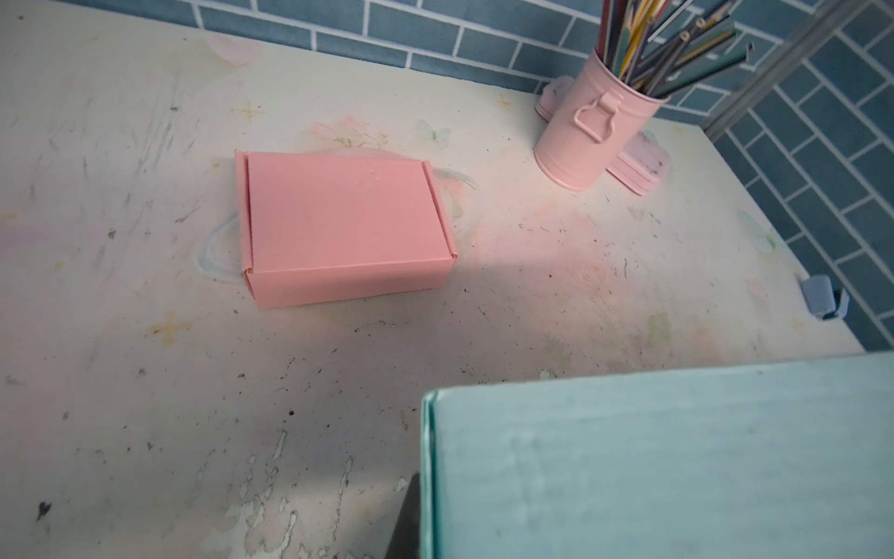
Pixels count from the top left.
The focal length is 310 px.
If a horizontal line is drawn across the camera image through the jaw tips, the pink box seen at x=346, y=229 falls above it.
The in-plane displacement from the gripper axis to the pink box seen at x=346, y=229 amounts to 6.4 centimetres left and 2.9 centimetres up.
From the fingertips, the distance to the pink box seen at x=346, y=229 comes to 18.7 centimetres.
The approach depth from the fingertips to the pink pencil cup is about 31.7 centimetres.
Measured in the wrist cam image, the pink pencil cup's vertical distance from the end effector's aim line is 10.8 centimetres up.
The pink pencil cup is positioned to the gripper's right.
